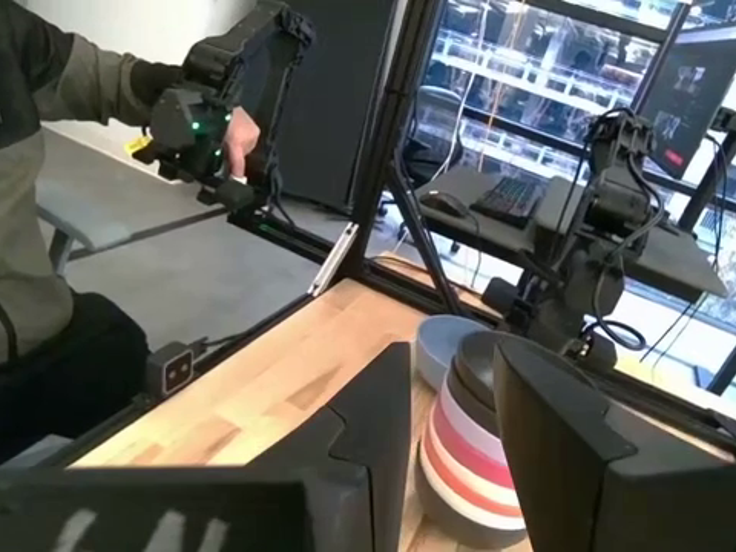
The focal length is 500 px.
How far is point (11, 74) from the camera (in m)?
0.67
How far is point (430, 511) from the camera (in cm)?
45.2
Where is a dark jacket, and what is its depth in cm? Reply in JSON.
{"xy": [8, 74], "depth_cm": 66.8}
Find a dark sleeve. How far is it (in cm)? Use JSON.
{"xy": [92, 85], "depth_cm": 74.8}
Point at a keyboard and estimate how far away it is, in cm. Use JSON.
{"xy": [509, 201], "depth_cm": 142.2}
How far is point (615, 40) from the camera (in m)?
3.29
